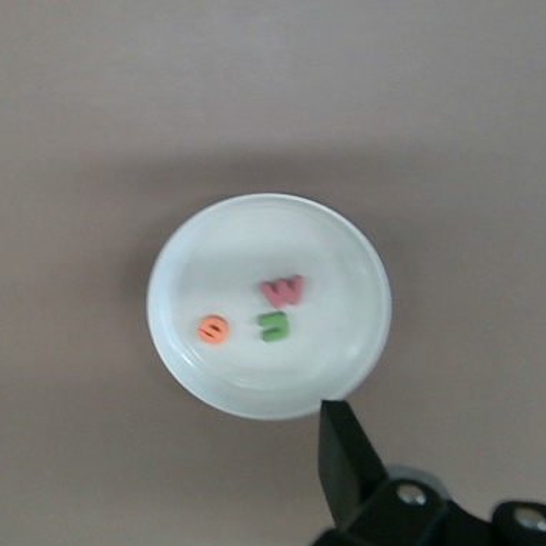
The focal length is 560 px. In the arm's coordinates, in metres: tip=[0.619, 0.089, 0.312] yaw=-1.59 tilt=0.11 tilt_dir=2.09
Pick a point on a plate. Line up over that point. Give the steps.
Plate: pixel (338, 278)
Going straight down, the gripper lands at: (216, 218)
Gap right in the image ≈ 0.102 m
Gap up in the image ≈ -0.052 m
Image right, in the arm's axes = (cos(yaw), sin(yaw)) = (cos(-1.59), sin(-1.59)) = (-0.019, -1.000)
Image up, in the arm's axes = (-sin(yaw), cos(yaw)) = (1.000, -0.019)
Move = gap right × image right + gap up × image up = 0.102 × (-0.019, -1.000) + (-0.052) × (1.000, -0.019) = (-0.054, -0.101) m
Target = tip + move = (0.619, 0.089) + (-0.054, -0.101) = (0.565, -0.012) m
Distance to move = √((-0.054)² + (-0.101)²) = 0.115 m
Lined up before moving (within 0.02 m)? 0.115 ≥ 0.02, so no
